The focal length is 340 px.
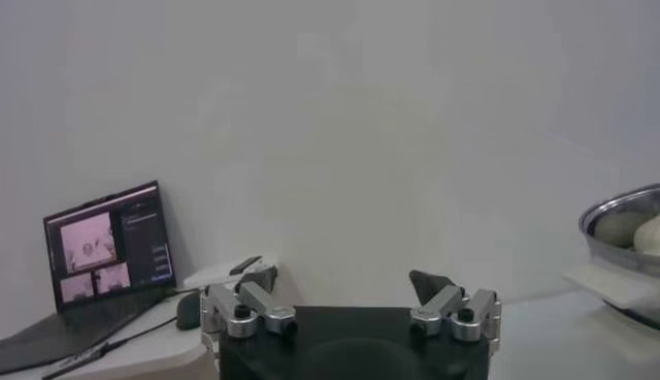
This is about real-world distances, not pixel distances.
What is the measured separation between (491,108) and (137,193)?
81.0 centimetres

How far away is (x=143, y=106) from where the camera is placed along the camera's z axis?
804 mm

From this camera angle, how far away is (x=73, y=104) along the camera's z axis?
842mm

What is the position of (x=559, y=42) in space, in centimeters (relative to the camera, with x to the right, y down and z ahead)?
(41.7, -27.1, 61.4)

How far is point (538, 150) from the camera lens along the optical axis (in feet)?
2.11

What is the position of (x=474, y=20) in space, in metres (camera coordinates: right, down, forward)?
(0.272, -0.324, 0.638)

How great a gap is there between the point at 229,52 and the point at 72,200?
1.874ft

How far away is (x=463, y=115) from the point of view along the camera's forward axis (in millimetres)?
663

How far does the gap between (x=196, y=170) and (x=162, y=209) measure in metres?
0.12

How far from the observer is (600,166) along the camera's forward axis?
2.053 feet

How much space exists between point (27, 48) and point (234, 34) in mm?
568

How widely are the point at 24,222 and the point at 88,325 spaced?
1.536ft

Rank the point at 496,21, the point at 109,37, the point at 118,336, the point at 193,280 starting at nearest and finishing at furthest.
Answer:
the point at 118,336
the point at 496,21
the point at 193,280
the point at 109,37

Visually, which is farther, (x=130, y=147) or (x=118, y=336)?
(x=130, y=147)

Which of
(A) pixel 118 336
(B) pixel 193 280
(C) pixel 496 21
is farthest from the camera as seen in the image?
(B) pixel 193 280

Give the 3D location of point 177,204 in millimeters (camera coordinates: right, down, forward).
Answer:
(-369, 32, 812)

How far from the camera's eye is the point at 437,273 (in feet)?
2.32

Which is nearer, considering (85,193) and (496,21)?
(496,21)

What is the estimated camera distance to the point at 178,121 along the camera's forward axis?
789 mm

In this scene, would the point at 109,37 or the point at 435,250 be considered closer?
the point at 435,250

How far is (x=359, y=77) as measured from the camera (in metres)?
0.69

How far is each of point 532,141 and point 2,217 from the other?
4.348 ft

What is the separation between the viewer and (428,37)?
0.66m
